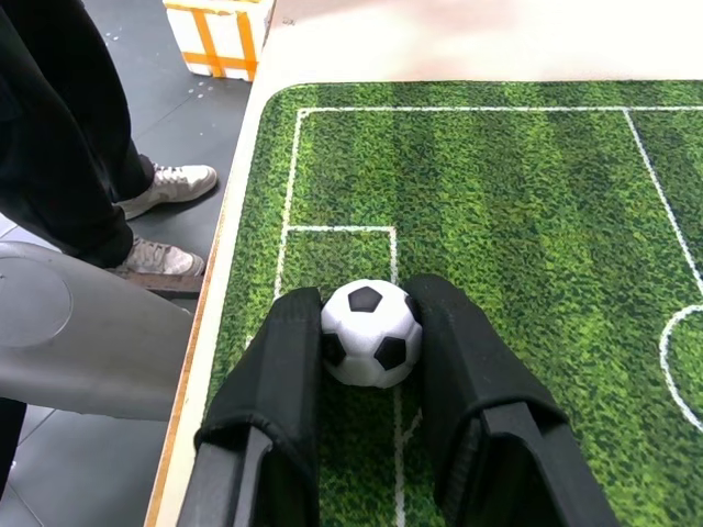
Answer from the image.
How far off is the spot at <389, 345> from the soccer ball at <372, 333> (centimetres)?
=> Estimated: 0.4cm.
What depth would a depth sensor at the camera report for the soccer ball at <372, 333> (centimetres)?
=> Depth: 7.7cm.
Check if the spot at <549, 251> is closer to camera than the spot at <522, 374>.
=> No
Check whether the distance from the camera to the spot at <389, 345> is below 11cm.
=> Yes
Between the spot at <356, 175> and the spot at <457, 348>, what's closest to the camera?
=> Should be the spot at <457, 348>.
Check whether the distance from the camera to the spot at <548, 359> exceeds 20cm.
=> No
